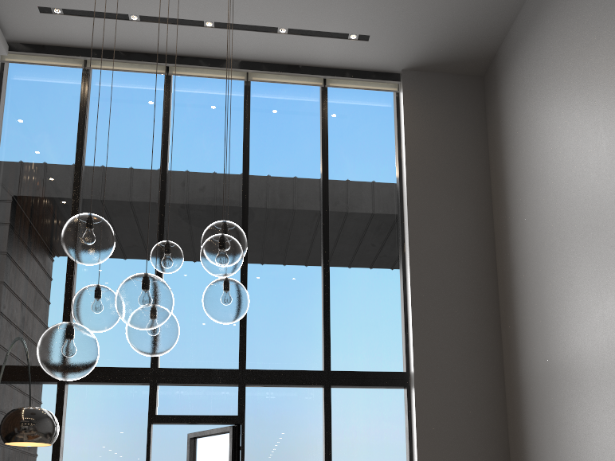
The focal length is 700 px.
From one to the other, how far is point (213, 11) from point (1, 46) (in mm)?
2184

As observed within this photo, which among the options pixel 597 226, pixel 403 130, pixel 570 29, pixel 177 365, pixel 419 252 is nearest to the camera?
pixel 597 226

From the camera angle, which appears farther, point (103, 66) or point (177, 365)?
point (103, 66)

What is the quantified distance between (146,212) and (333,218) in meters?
1.97

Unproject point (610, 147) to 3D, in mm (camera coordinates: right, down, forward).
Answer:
(2261, -611, 5294)

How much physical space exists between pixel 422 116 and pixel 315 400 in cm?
339

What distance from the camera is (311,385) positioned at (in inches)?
270

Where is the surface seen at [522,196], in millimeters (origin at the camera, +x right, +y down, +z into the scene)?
(2099, -330, 6870)

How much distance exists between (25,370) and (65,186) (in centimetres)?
199

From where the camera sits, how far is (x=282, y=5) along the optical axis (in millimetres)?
7354

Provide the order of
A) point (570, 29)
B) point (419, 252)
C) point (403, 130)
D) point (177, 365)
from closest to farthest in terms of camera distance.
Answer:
point (570, 29), point (177, 365), point (419, 252), point (403, 130)

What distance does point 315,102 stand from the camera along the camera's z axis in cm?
827

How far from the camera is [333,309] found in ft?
24.0

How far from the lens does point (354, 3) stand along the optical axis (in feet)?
24.0

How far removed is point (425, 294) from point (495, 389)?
1222 millimetres

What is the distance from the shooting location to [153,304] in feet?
9.34

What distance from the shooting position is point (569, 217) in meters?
5.83

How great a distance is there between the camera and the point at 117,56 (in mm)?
7977

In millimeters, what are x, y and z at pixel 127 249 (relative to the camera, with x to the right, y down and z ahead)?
(-1852, 208, 7341)

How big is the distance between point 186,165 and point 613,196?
4422mm

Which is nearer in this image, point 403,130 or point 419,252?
point 419,252

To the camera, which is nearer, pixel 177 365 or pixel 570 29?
pixel 570 29

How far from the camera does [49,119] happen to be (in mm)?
7832
